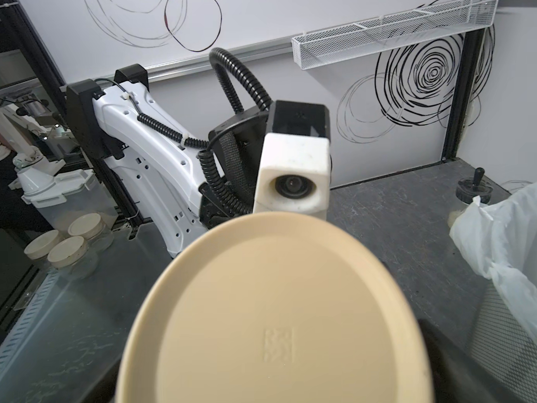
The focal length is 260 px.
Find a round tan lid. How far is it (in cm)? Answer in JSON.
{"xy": [274, 328], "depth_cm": 7.0}
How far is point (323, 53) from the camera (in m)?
0.568
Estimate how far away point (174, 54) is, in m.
0.602
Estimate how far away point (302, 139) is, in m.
0.112
